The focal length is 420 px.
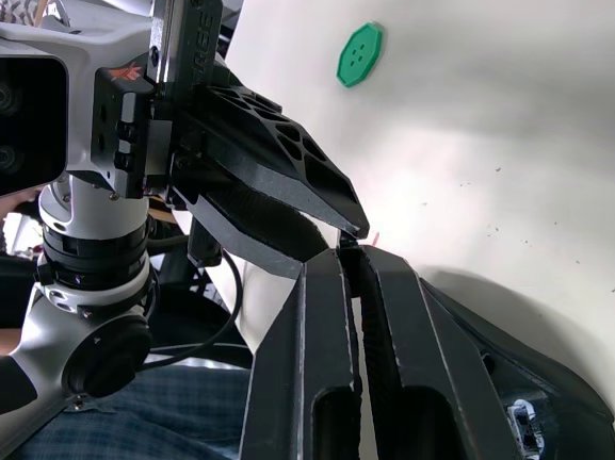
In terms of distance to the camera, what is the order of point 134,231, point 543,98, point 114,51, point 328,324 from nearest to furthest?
point 328,324 < point 114,51 < point 543,98 < point 134,231

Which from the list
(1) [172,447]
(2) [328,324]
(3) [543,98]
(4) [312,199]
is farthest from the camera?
(1) [172,447]

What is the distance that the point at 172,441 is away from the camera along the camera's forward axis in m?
0.70

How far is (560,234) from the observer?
0.539 ft

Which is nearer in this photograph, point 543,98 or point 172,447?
point 543,98

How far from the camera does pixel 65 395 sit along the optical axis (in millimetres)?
307

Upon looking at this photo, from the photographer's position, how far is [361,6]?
13.15 inches

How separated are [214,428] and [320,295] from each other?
32.91 inches

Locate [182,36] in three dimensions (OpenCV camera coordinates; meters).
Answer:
(-0.037, -0.057, 0.124)

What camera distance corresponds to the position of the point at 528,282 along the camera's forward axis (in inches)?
6.71

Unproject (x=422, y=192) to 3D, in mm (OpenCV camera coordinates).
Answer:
(63, -21, 231)

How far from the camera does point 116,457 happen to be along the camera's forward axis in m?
0.62

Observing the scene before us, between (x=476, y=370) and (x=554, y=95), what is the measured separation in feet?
0.54

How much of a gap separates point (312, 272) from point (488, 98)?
0.17 meters

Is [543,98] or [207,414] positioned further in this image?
[207,414]

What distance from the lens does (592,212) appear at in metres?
0.16

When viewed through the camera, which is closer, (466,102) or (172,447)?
(466,102)

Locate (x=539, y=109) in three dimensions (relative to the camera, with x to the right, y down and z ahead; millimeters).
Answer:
(103, -54, 184)

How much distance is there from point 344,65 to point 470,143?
0.15 meters

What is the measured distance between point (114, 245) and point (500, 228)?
0.21 metres

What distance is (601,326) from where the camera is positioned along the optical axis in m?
0.15

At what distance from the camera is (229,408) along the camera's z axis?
81.7 cm

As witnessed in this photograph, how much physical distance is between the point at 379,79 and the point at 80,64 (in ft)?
0.67
